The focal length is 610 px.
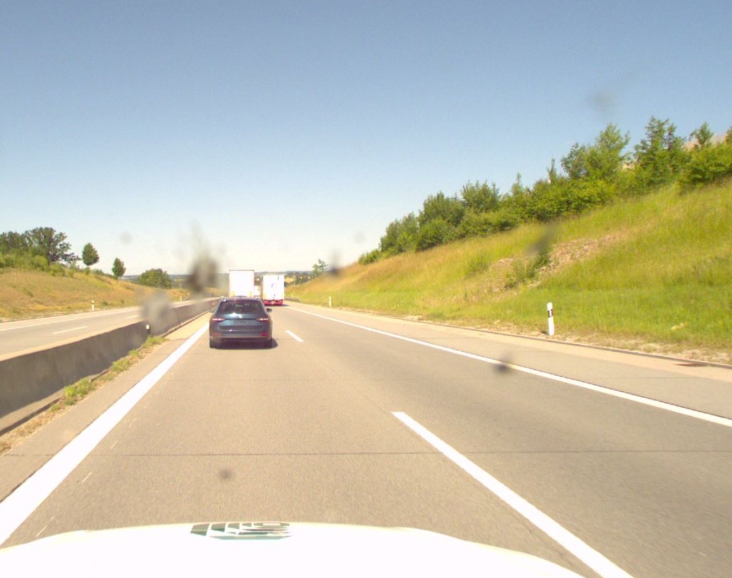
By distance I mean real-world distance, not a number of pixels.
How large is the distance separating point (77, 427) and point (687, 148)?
1505 inches

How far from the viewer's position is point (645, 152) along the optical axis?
136 feet

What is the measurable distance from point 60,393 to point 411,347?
10890 mm

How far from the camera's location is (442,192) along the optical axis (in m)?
80.4

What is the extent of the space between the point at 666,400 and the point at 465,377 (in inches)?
122

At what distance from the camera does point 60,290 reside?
2772 inches

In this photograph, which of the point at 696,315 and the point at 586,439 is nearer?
the point at 586,439

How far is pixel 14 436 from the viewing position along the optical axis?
5.88 metres

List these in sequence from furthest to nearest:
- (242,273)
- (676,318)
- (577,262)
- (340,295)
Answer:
(340,295), (242,273), (577,262), (676,318)

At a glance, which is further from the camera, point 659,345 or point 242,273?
point 242,273

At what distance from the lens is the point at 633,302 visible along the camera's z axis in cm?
2198

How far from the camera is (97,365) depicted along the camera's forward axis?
1090 centimetres

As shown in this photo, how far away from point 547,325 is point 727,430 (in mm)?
16439

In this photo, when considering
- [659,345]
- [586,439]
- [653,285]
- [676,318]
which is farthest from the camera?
[653,285]

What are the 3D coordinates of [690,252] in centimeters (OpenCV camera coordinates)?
(1082, -125, 2434)

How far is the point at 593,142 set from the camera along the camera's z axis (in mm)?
46772

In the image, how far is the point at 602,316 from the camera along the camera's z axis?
21.7m

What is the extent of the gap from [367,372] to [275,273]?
63.4 metres

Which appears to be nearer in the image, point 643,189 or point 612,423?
point 612,423

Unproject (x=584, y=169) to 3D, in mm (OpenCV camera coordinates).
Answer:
(14331, -8260, 46828)

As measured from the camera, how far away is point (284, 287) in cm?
7391

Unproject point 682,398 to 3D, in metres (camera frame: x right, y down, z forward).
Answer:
(4.19, 1.52, 9.63)

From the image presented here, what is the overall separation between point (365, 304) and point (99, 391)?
155 feet
